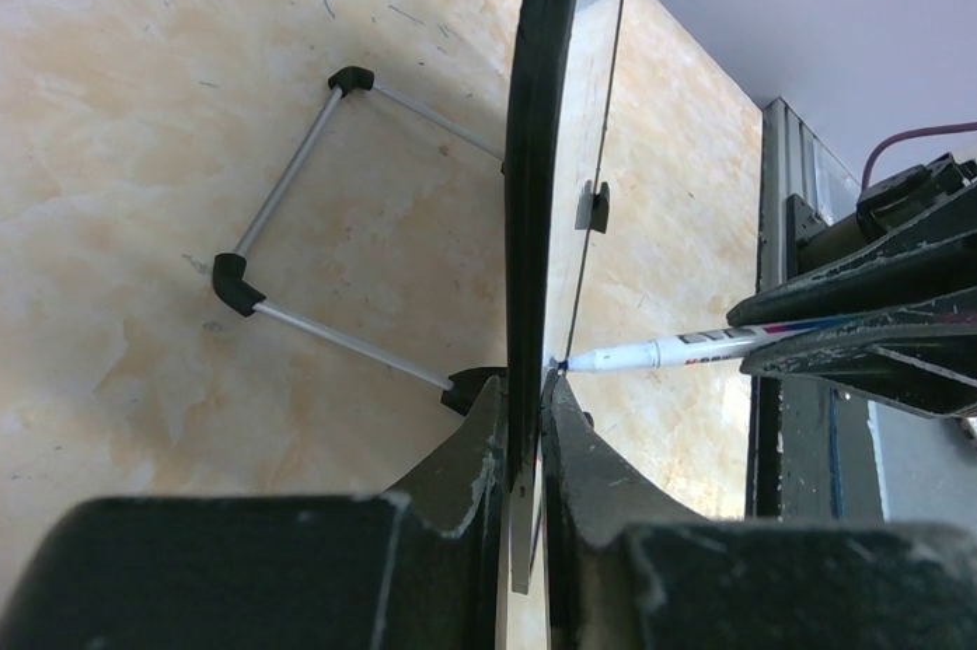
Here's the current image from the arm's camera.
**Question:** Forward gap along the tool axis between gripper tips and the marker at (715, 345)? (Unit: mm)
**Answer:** 33 millimeters.

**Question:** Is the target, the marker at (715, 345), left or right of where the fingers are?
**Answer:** Right.

